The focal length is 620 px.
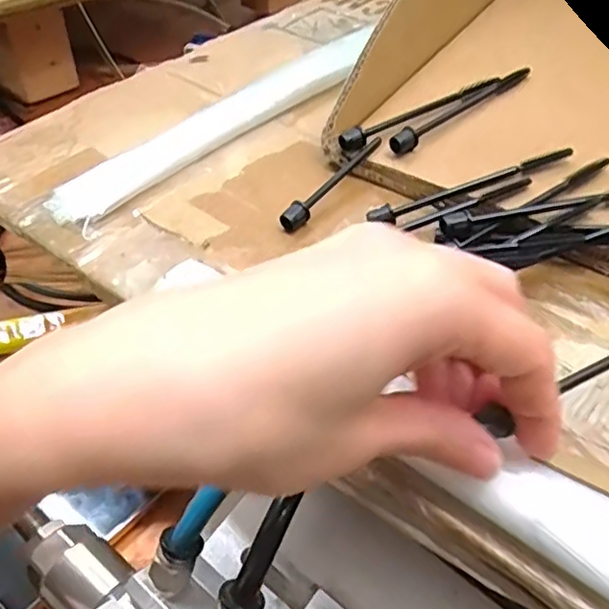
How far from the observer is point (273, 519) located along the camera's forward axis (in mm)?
200

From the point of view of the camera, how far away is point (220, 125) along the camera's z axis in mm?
345

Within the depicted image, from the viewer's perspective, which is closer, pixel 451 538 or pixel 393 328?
pixel 393 328

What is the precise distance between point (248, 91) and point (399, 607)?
28.4 centimetres

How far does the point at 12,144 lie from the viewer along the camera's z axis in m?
0.351

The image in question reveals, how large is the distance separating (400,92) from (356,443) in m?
0.270

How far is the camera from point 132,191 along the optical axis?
309 millimetres

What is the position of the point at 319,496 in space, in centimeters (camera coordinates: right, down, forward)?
(0.6, 8.2, 26.7)

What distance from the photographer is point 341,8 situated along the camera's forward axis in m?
0.496

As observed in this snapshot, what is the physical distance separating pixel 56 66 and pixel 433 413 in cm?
63.4

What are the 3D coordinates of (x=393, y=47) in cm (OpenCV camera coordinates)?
(4.9, -14.1, 34.2)

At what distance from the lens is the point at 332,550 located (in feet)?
0.854

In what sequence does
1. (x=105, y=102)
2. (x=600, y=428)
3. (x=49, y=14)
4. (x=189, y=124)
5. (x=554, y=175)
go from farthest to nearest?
(x=49, y=14), (x=105, y=102), (x=189, y=124), (x=554, y=175), (x=600, y=428)

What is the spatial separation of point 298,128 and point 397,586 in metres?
0.251

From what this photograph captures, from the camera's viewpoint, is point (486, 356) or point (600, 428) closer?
point (486, 356)

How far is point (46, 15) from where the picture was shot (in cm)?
62.1

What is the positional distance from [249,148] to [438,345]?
235 mm

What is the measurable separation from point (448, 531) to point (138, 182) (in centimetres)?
22.0

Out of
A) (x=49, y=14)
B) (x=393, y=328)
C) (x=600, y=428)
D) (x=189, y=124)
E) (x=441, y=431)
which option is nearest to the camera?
(x=393, y=328)

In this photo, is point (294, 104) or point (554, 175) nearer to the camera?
point (554, 175)

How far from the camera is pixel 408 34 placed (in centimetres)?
34.8

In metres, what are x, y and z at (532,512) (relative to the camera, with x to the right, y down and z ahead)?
(0.065, 0.059, 0.176)

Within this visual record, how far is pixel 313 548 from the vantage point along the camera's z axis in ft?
0.858
